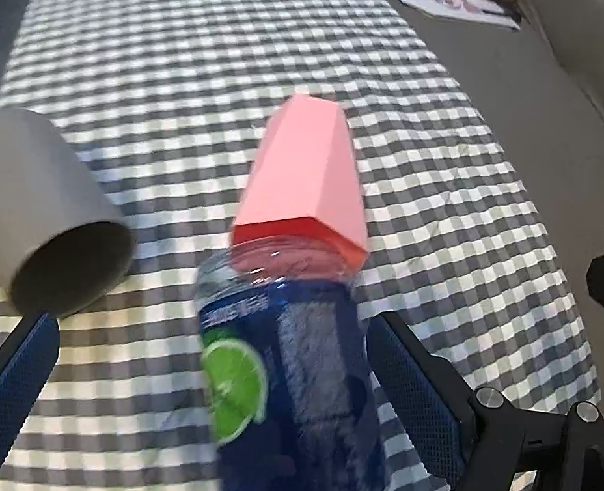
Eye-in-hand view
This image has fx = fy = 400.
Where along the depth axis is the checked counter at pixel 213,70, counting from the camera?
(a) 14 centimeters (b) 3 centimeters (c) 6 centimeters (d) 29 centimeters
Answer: (d) 29 centimeters
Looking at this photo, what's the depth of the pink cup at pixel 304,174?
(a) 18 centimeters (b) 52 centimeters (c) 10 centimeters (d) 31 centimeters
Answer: (a) 18 centimeters
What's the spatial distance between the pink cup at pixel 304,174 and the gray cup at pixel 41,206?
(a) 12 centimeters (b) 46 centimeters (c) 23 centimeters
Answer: (a) 12 centimeters
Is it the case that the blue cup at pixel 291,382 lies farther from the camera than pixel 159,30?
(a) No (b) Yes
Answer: (a) No
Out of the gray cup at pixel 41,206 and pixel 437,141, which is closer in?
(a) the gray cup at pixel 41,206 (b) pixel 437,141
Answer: (a) the gray cup at pixel 41,206
